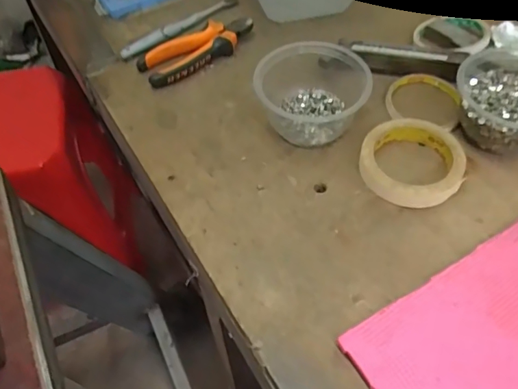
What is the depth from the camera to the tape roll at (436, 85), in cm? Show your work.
Edge pixels: (386, 91), (458, 107)
True span across the line of sight ≈ 8.2 cm
Span in pixels = √((458 − 386)² + (107 − 91)²) = 74 px
Focal length ≈ 500 px
Depth = focal length × true span / span in pixels = 500 × 8.2 / 74 = 55.4 cm
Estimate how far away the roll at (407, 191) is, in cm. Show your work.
Edge pixels: (358, 164), (466, 164)
True span across the line of sight ≈ 10.6 cm
Span in pixels = 466 − 358 = 108 px
Depth = focal length × true span / span in pixels = 500 × 10.6 / 108 = 49.1 cm
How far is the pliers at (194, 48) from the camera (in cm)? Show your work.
Edge pixels: (142, 72), (251, 18)
True span across the line of sight ≈ 14.8 cm
Span in pixels = √((251 − 142)² + (72 − 18)²) = 122 px
Depth = focal length × true span / span in pixels = 500 × 14.8 / 122 = 60.7 cm
